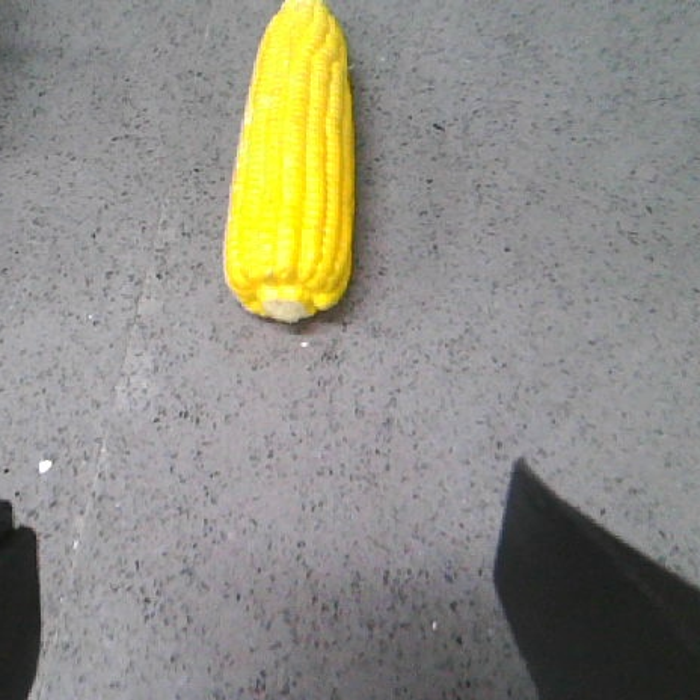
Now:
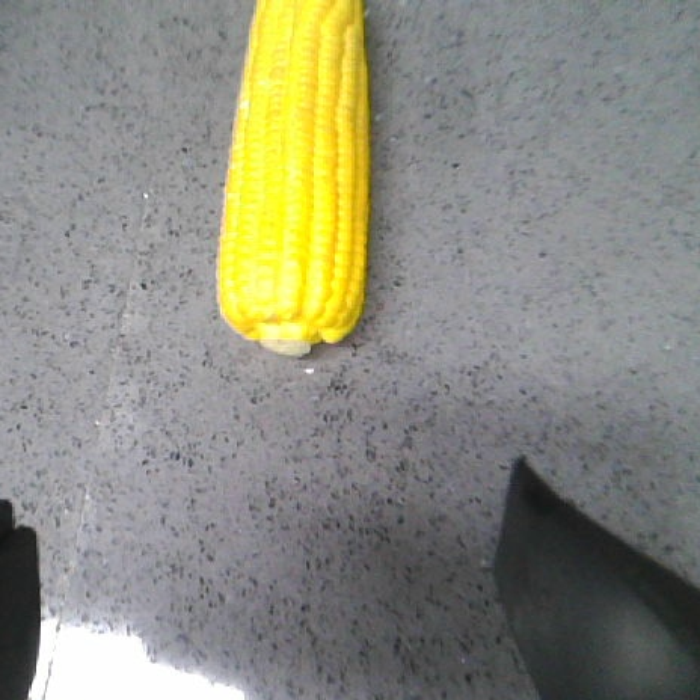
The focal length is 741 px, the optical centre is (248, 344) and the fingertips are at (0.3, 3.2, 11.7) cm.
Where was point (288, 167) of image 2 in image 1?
[285, 159]
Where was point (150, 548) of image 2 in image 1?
[159, 493]
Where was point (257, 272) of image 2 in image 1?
[258, 239]
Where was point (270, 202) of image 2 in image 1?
[269, 185]
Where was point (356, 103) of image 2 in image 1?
[342, 116]
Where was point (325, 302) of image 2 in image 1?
[316, 264]
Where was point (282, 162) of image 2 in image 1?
[280, 155]
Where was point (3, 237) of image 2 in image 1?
[38, 238]
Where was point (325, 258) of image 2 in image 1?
[316, 228]
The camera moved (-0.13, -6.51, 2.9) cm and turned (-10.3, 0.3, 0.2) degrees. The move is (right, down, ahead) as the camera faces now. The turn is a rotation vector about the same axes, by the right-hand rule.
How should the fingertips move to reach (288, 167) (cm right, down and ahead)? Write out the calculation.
In image 1: (285, 159)
Lens distortion: small
Without the rotation = (285, 159) rotated by (10.3, -0.3, -0.2) degrees = (282, 9)
Disparity in y = 9 - 167 = -158 px
Pixels from centre = 9 - 344 = -335 px
Depth = (focal length * move down - pixels from centre * move ahead) / disparity = (741 * (-6.51) - (-335) * 2.9) / (-158) = (-4823.91 - (-971.5)) / (-158) = -3852.41 / (-158) = 24.4 cm
Right of the camera = (x - centre x) * depth / focal length = (288 - 248) * 24.4 / 741 = 1.3 cm
Down from the camera = (y - centre y) * depth / focal length = (167 - 344) * 24.4 / 741 = -5.8 cm
From the fingertips = (right, down, depth) - fingertips = (1.3, -5.8, 24.4) - (0.3, 3.2, 11.7) = (1.0, -9.0, 12.7) cm
Between the fingers? no
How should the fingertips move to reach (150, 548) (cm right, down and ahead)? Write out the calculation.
In image 1: (159, 493)
Lens distortion: small
Without the rotation = (159, 493) rotated by (10.3, -0.3, -0.2) degrees = (157, 358)
Disparity in y = 358 - 548 = -190 px
Pixels from centre = 358 - 344 = 14 px
Depth = (focal length * move down - pixels from centre * move ahead) / disparity = (741 * (-6.51) - 14 * 2.9) / (-190) = (-4823.91 - 40.6) / (-190) = -4864.51 / (-190) = 25.6 cm
Right of the camera = (x - centre x) * depth / focal length = (150 - 248) * 25.6 / 741 = -3.4 cm
Down from the camera = (y - centre y) * depth / focal length = (548 - 344) * 25.6 / 741 = 7.0 cm
From the fingertips = (right, down, depth) - fingertips = (-3.4, 7.0, 25.6) - (0.3, 3.2, 11.7) = (-3.7, 3.8, 13.9) cm
Between the fingers? no
